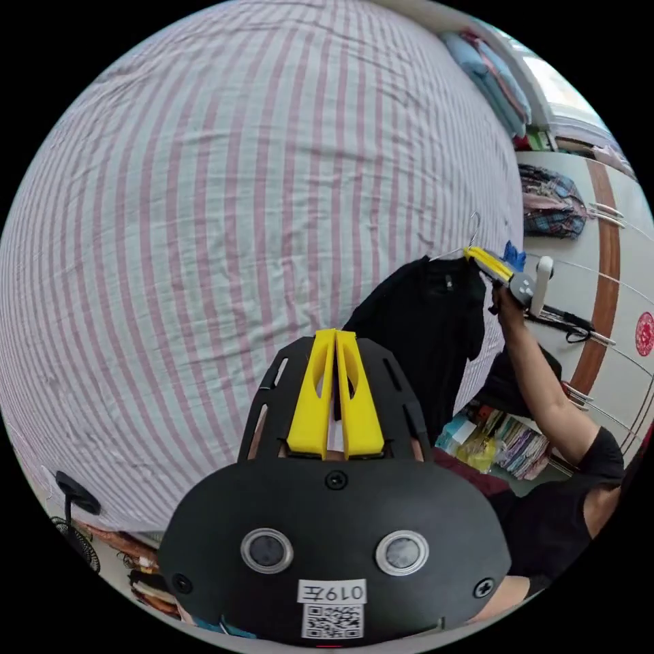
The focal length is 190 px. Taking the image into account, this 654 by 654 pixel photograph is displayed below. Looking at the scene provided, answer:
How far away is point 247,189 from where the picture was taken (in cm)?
21.6

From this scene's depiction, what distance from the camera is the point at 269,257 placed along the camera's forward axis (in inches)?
10.65

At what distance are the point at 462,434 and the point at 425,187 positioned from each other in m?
2.901

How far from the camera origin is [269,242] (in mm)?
262

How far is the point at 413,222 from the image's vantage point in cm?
35.9

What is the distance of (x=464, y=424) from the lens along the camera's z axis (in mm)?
2123

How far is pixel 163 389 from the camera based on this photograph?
0.793ft

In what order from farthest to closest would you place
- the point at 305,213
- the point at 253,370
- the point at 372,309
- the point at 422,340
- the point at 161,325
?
the point at 422,340 → the point at 372,309 → the point at 253,370 → the point at 305,213 → the point at 161,325

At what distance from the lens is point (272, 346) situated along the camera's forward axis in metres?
0.319

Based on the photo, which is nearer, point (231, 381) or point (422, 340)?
point (231, 381)

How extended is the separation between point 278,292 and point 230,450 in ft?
1.130

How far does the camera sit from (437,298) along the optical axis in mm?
466

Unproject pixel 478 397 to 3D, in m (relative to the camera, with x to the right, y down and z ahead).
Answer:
(1.655, 0.716, 1.690)

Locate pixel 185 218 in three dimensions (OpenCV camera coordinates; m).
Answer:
(-0.197, -0.156, 0.190)

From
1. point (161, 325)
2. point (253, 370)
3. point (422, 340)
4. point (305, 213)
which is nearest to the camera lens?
point (161, 325)

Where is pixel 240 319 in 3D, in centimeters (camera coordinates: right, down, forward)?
(-13.8, -2.1, 27.8)

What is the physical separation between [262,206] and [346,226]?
5.78 inches

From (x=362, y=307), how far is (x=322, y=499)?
0.338 metres

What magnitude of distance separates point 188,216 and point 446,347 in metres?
0.720

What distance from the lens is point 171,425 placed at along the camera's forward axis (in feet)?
0.851

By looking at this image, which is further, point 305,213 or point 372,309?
point 372,309

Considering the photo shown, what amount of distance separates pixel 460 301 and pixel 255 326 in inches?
23.35

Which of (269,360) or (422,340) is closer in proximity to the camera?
(269,360)
